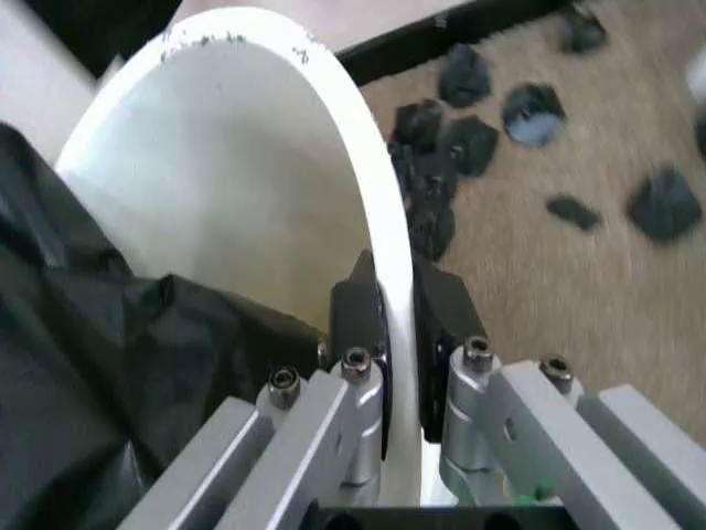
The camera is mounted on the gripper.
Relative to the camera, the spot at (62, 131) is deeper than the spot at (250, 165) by 283 mm.
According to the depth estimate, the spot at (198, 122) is 192 mm from the camera.
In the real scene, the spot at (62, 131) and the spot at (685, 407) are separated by 760 mm, point to point.
